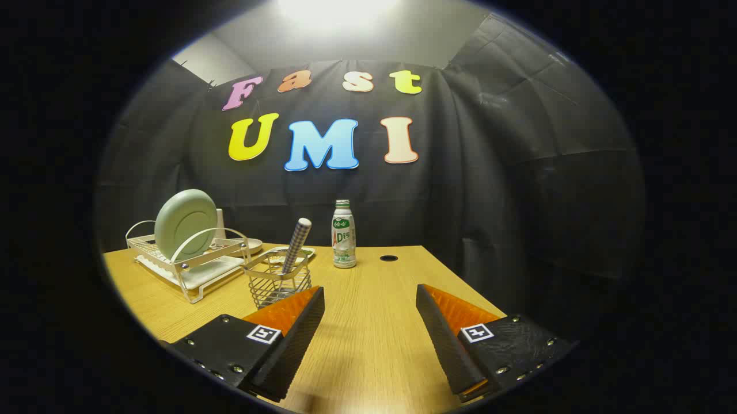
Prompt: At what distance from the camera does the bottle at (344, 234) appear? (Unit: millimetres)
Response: ~458 millimetres

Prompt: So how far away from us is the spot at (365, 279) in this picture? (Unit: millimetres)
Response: ~399 millimetres

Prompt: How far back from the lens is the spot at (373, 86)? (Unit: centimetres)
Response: ~85 centimetres

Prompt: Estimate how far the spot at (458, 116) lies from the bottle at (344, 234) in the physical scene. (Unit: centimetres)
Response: ~95 centimetres

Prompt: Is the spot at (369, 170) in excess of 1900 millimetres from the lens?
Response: No

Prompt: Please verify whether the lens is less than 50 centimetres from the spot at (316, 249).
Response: No

